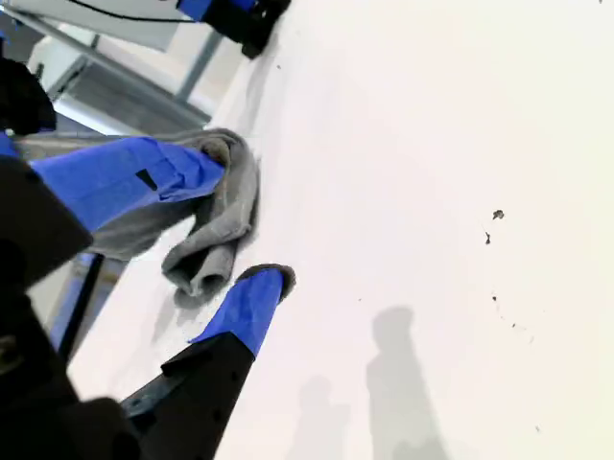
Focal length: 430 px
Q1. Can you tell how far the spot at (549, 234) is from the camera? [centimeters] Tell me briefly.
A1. From the lens, the spot at (549, 234) is about 12.2 centimeters away.

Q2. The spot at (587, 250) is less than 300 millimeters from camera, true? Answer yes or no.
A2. Yes.

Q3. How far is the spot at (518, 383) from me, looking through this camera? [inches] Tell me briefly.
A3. Measured from the camera, the spot at (518, 383) is 4.5 inches away.

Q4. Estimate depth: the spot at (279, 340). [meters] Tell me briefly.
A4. In this image, the depth of the spot at (279, 340) is roughly 0.223 meters.

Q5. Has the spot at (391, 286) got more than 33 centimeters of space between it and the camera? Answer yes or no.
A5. No.

